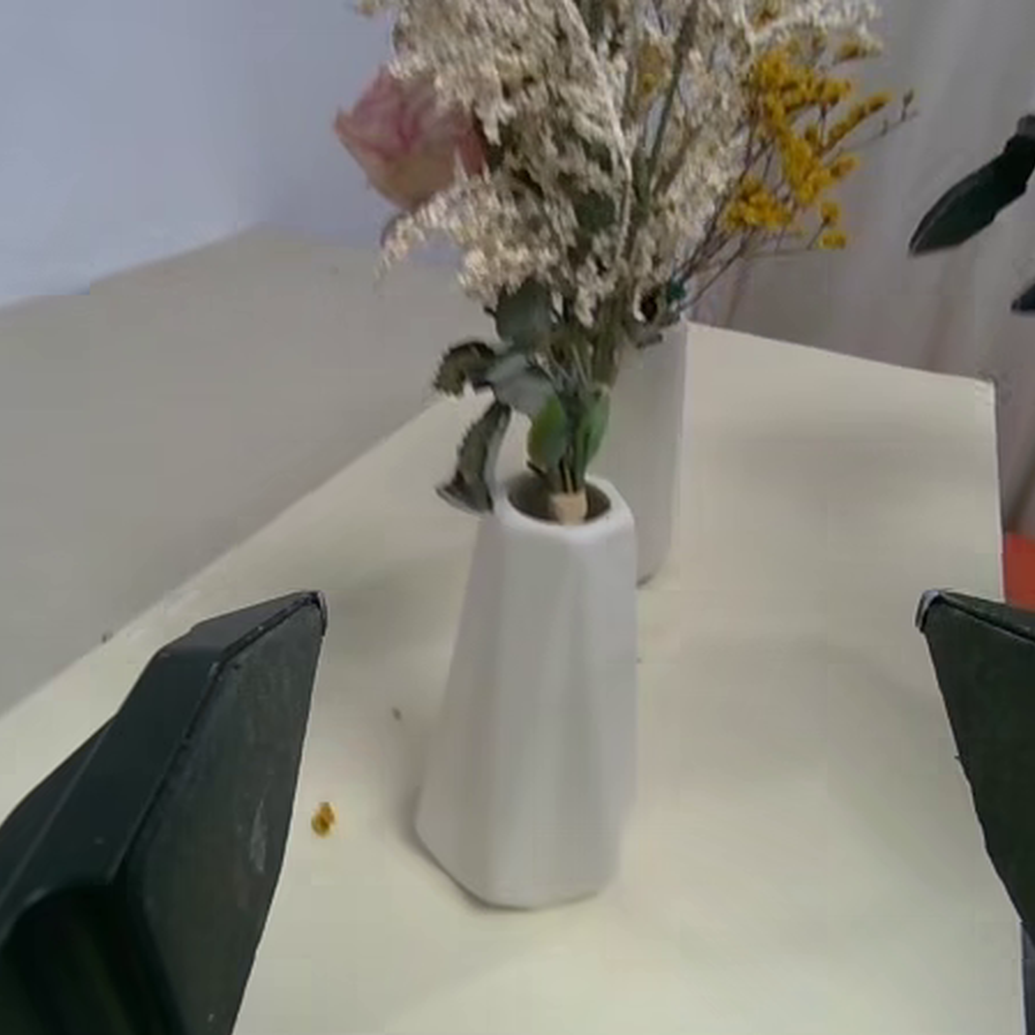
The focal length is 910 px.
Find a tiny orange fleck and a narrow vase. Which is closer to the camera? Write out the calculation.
Tiny orange fleck: at (323, 819), depth ~ 33.5 cm
Narrow vase: at (533, 704), depth ~ 27.9 cm
Comparison: 27.9 < 33.5
Answer: narrow vase
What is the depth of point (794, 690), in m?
0.420
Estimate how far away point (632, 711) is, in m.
0.307
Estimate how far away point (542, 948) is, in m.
0.298
